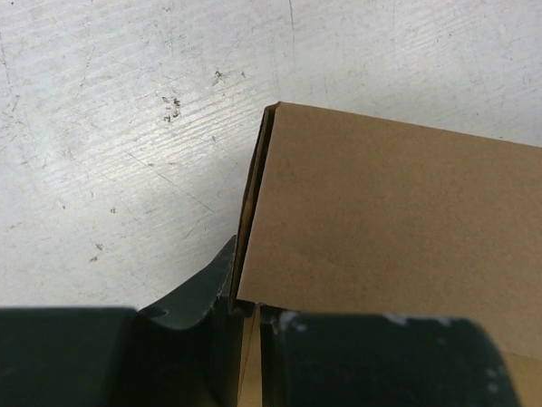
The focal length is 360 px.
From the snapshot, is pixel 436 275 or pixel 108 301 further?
pixel 108 301

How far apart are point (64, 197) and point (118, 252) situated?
0.036m

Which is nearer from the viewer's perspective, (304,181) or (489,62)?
(304,181)

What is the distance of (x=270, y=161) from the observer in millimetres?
83

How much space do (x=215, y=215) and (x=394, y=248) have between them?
0.361ft

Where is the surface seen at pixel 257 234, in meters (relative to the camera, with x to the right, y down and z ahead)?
(-0.003, 0.007, 0.079)

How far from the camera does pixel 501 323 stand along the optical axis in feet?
0.254

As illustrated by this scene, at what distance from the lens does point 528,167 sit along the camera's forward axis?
8.2 cm

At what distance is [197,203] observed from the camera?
17.3 cm

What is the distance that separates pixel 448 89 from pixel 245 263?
0.154 meters

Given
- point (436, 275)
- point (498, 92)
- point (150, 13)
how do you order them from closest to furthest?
1. point (436, 275)
2. point (150, 13)
3. point (498, 92)

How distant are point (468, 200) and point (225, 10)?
0.137m

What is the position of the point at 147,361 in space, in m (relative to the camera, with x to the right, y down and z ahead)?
(-0.012, 0.015, 0.033)

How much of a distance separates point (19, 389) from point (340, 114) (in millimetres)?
78

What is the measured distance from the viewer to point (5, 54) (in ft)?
0.509

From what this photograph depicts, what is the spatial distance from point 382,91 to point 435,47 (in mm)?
34

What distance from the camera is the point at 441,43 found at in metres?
0.174

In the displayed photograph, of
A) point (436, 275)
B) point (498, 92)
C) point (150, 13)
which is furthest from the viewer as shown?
point (498, 92)

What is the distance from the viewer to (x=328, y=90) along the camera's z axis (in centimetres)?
17.2

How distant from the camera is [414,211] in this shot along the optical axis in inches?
3.17

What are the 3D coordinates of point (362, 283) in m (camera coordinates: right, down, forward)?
(0.020, 0.017, 0.078)

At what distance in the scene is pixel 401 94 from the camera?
176mm

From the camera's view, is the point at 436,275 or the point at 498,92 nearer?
the point at 436,275
